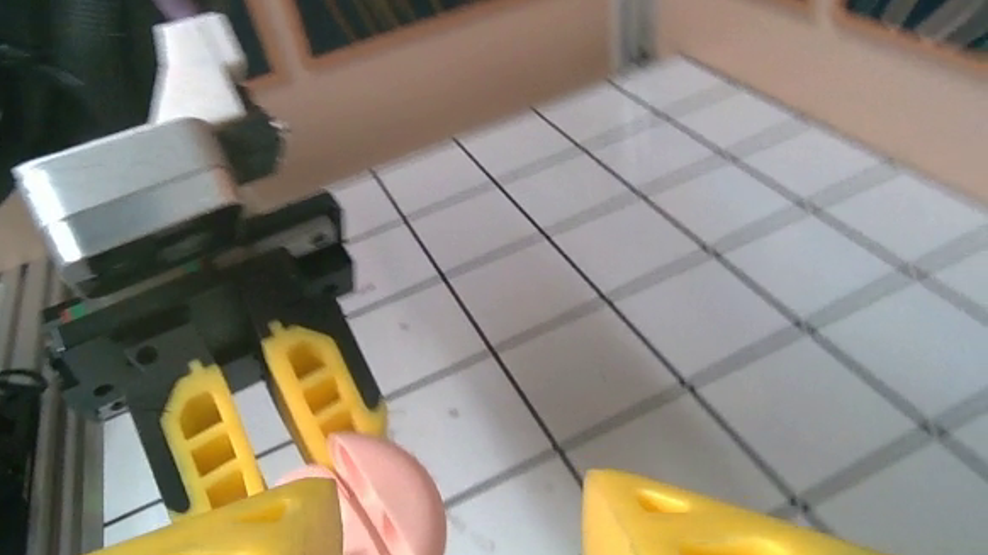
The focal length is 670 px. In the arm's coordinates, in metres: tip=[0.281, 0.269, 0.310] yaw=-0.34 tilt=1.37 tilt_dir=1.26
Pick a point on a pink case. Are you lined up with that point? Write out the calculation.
Pink case: pixel (389, 499)
Where the gripper would land if it went straight down: below the picture
Error right in the picture ≈ -0.026 m
Error up in the picture ≈ 0.043 m
Picture right, in the arm's axes = (cos(yaw), sin(yaw)) = (cos(-0.34), sin(-0.34)) = (0.943, -0.333)
Picture up, in the arm's axes = (-sin(yaw), cos(yaw)) = (0.333, 0.943)
Move = error right · picture right + error up · picture up = -0.026 · (0.943, -0.333) + 0.043 · (0.333, 0.943) = (-0.010, 0.049) m
Target = tip + move = (0.281, 0.269) + (-0.010, 0.049) = (0.271, 0.318) m
Distance to move = √((-0.010)² + 0.049²) = 0.050 m
Lined up (within 0.02 m)? 0.050 ≥ 0.02, so no
